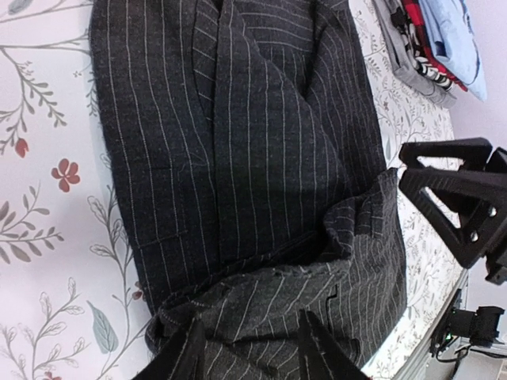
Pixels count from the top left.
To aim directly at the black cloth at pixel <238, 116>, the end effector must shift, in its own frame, up.
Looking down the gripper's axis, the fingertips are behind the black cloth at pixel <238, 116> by 11 centimetres.
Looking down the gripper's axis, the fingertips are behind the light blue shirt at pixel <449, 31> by 26 centimetres.
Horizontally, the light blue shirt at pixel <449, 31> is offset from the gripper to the right.
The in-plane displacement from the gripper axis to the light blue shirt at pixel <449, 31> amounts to 27 centimetres right and 17 centimetres up.
